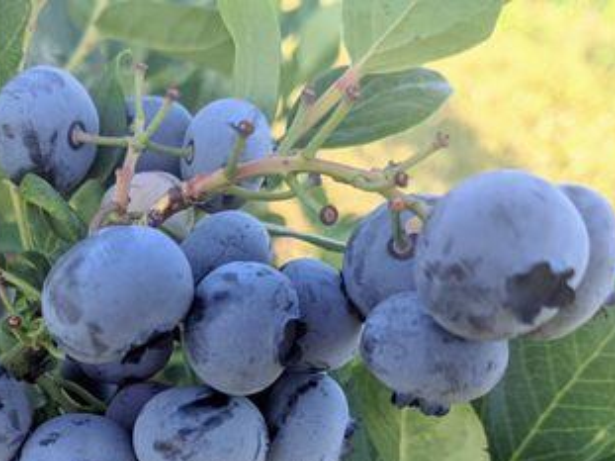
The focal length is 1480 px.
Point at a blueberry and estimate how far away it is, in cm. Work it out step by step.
Pixel: (501, 256)
Edges: (430, 313), (568, 198)
Size in pixels = sqrt((568 - 430)**2 + (313 - 198)**2) = 180 px
Actual size ~ 1.7 cm
Depth = focal length * actual size / size in pixels = 1480 * 1.7 / 180 = 14.0 cm
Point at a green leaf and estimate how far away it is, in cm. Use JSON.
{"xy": [584, 384], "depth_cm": 19.7}
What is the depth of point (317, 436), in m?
0.163
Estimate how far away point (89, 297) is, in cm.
14.8
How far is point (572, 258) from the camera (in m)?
0.140
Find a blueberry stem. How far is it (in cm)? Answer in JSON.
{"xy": [307, 238], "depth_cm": 17.5}
